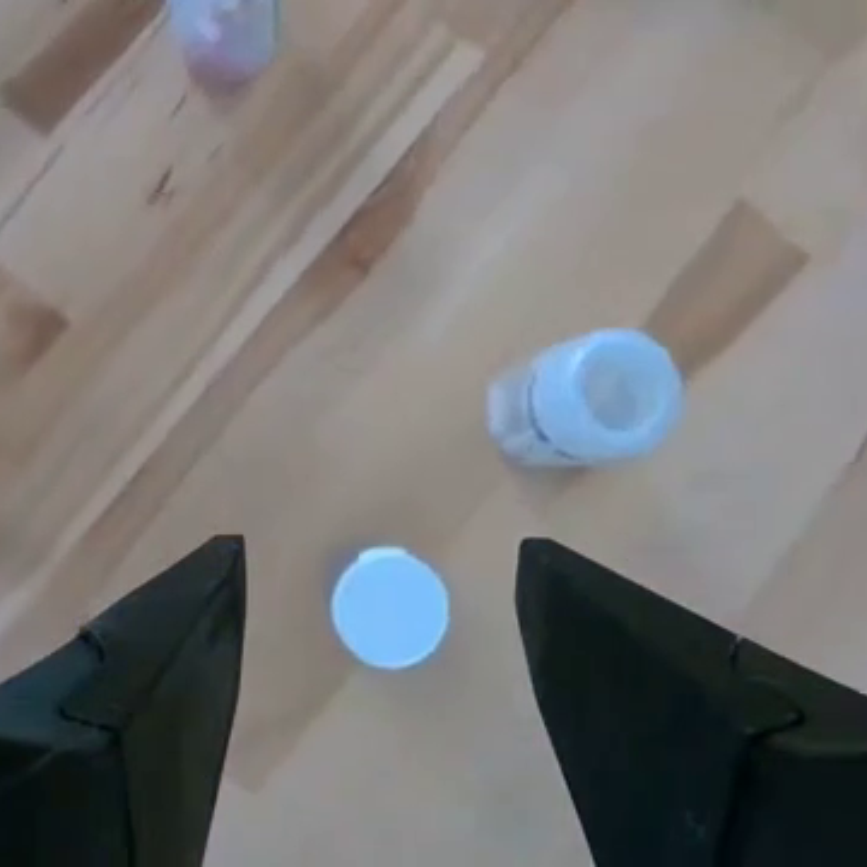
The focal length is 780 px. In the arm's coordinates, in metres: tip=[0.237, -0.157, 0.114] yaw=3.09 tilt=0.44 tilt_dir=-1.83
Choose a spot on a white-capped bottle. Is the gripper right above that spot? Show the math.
White-capped bottle: pixel (391, 608)
Spot straight below the gripper: (319, 535)
Error right in the picture ≈ 0.013 m
Error up in the picture ≈ -0.014 m
Picture right, in the arm's axes = (cos(yaw), sin(yaw)) = (cos(3.09), sin(3.09)) = (-0.999, 0.052)
Picture up, in the arm's axes = (-sin(yaw), cos(yaw)) = (-0.052, -0.999)
Move = error right × picture right + error up × picture up = 0.013 × (-0.999, 0.052) + (-0.014) × (-0.052, -0.999) = (-0.012, 0.015) m
Goal = tip + move = (0.237, -0.157) + (-0.012, 0.015) = (0.225, -0.142) m
Length of the move = √((-0.012)² + 0.015²) = 0.019 m
Lined up (within 0.02 m)? 0.019 < 0.02, so yes
